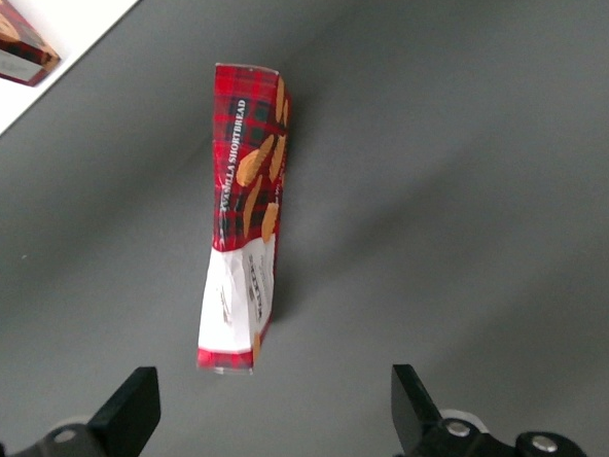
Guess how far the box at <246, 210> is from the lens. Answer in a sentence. The box at <246, 210> appears at a camera distance of 28.9 cm.
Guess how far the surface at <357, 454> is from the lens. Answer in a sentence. The surface at <357, 454> appears at a camera distance of 40.2 cm.
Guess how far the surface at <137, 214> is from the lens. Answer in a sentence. The surface at <137, 214> appears at a camera distance of 37.4 cm.
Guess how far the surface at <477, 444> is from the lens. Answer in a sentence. The surface at <477, 444> appears at a camera distance of 9.6 cm.
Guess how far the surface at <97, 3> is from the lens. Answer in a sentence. The surface at <97, 3> appears at a camera distance of 35.1 cm.
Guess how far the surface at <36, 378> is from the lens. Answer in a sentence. The surface at <36, 378> appears at a camera distance of 39.9 cm.
